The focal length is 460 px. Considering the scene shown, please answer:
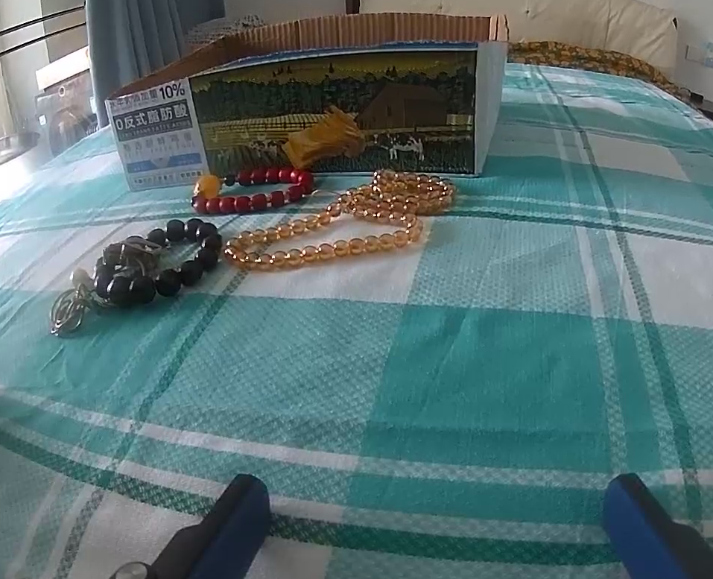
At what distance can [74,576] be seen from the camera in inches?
3.83

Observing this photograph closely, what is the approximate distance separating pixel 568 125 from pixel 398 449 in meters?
0.358

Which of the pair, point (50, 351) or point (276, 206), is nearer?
point (50, 351)

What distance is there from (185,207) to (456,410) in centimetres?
23.5

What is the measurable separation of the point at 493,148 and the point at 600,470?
0.260 meters

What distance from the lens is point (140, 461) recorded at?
0.430ft

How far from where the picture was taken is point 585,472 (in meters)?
0.108

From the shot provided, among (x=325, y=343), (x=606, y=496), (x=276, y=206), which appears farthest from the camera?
(x=276, y=206)

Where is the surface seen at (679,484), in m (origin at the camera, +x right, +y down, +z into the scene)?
(0.090, 0.054, 0.097)

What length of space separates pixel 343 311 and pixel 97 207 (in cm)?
27.1

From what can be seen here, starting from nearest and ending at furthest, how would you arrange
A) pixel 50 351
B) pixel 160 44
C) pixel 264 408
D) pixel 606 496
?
pixel 606 496
pixel 264 408
pixel 50 351
pixel 160 44

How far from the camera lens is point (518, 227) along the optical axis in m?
0.220

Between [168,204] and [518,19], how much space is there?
89.58 inches

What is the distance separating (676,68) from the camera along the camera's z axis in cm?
192.8

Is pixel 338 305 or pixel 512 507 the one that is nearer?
pixel 512 507

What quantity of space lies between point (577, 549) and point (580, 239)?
15.8 cm

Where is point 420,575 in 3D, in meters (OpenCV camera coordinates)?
(0.013, 0.068, 0.093)

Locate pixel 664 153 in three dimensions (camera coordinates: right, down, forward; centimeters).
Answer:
(25.0, -12.5, 31.0)

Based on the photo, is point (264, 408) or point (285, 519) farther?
point (264, 408)

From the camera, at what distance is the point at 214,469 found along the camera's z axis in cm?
12.6

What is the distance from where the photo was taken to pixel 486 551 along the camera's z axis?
0.096 meters

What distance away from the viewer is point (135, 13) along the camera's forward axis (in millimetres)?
1499

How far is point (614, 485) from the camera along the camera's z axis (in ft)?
0.294
